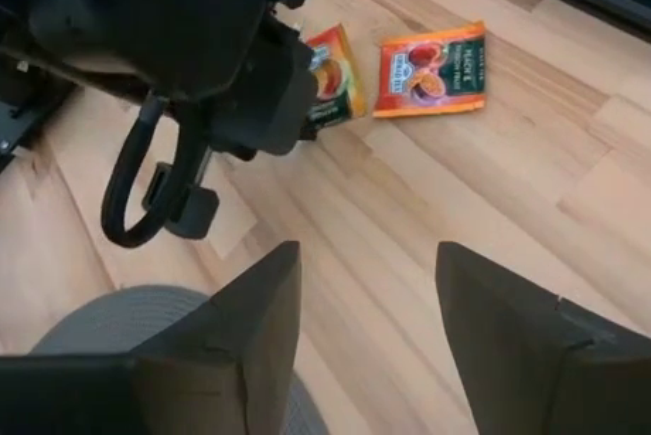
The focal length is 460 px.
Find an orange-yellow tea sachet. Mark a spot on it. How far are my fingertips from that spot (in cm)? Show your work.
Where the fingertips would meet: at (374, 260), depth ≈ 10.9 cm
Orange-yellow tea sachet: at (433, 61), depth ≈ 31.9 cm
Forward = object depth − fingertip depth = 31.9 − 10.9 = 21.0 cm
Right of the fingertips ≈ 6.2 cm
Down from the fingertips ≈ -10.2 cm
Total distance = √(forward² + right² + down²) = √(21.0² + 6.2² + (-10.2)²) = 24.2 cm
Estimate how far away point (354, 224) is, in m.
0.312
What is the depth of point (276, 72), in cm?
22.2
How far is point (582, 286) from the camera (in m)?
0.243
